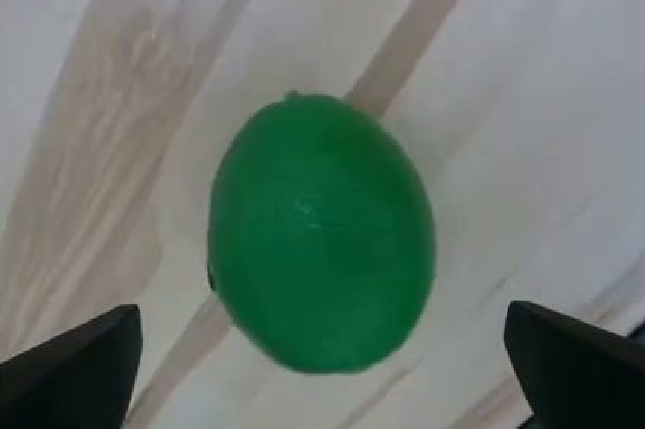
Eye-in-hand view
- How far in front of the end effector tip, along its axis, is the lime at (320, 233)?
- 2.5 centimetres
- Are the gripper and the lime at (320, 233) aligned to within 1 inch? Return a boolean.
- true
